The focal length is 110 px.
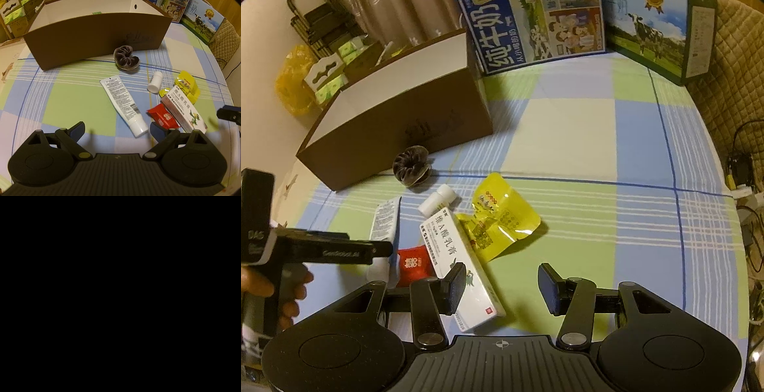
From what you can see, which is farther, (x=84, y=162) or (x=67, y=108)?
(x=67, y=108)

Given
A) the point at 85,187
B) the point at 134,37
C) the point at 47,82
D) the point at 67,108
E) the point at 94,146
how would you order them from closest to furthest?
the point at 85,187 < the point at 94,146 < the point at 67,108 < the point at 47,82 < the point at 134,37

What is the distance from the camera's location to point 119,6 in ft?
1.159

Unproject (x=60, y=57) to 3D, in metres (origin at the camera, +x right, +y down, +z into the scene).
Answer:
(-0.134, -0.088, 0.226)

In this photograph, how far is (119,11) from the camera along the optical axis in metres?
0.374

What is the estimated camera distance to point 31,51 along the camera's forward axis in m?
0.172

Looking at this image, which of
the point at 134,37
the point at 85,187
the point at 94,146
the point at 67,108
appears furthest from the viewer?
the point at 134,37

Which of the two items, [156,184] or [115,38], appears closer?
[156,184]

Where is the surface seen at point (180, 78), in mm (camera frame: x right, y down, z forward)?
(148, -40, 235)

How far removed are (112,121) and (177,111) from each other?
128mm

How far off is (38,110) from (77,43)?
164 millimetres

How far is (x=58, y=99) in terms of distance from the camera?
211 mm

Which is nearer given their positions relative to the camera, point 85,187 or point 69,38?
point 85,187

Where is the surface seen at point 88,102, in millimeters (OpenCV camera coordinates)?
(-57, 13, 217)

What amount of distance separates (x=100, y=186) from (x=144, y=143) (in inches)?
6.66

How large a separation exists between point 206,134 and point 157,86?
184 mm

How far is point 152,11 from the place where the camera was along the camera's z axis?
0.264 meters

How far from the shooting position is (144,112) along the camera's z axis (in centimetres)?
21.9

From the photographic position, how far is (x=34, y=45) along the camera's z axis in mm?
163

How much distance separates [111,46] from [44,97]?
194 mm

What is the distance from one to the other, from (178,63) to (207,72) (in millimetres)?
142

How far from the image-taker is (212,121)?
0.727ft

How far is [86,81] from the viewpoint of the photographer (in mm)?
238
